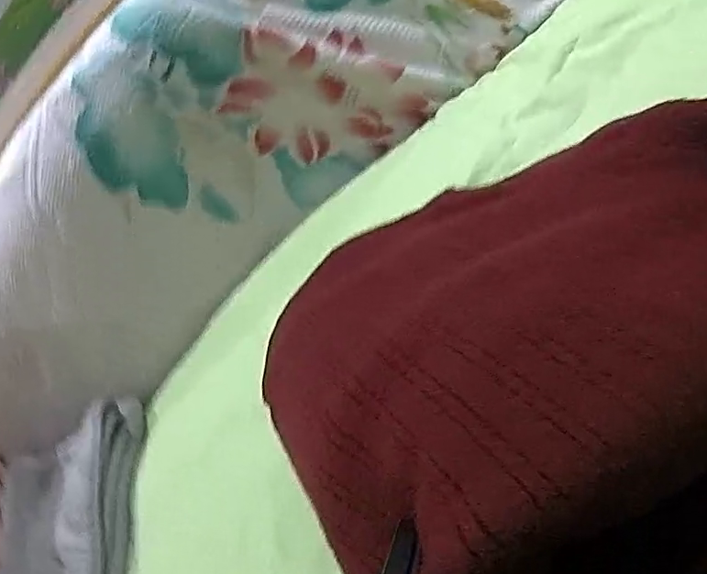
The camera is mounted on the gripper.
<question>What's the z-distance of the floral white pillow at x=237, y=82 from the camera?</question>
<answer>about 60.1 cm</answer>
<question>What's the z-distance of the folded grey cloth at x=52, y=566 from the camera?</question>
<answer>about 47.0 cm</answer>
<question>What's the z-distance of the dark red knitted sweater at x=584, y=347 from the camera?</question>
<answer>about 10.9 cm</answer>
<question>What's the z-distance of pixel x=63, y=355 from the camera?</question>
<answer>about 65.4 cm</answer>
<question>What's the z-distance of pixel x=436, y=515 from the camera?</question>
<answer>about 9.8 cm</answer>
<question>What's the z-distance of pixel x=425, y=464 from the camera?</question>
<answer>about 11.0 cm</answer>
